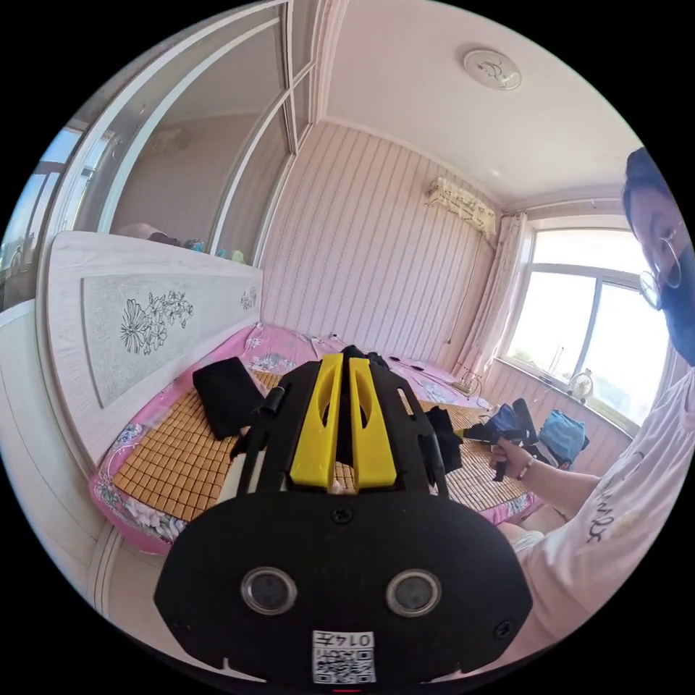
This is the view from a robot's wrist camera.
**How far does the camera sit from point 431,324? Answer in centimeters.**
~228.2 cm.

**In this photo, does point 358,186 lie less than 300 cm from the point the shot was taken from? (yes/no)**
Yes.

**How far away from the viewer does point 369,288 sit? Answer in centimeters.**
~203.5 cm.

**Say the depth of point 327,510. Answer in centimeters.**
~4.7 cm.

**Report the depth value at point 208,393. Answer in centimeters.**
~59.2 cm.

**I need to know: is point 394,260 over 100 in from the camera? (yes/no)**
No.

